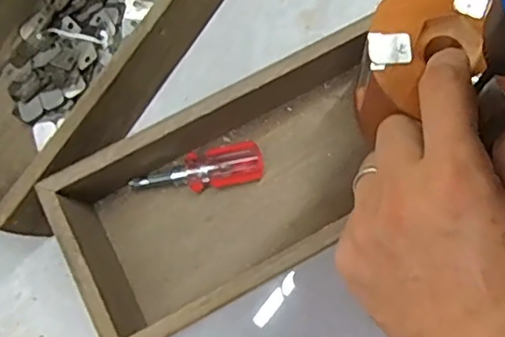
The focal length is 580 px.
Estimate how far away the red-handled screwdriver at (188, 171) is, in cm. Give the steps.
Edge pixels: (129, 188), (263, 158)
Physical size parallel to the image plane ≈ 8.3 cm
Size in pixels = √((263 - 129)² + (188 - 158)²) = 137 px
Distance from the camera = focal length × physical size / size in pixels = 580 × 8.3 / 137 = 35.1 cm
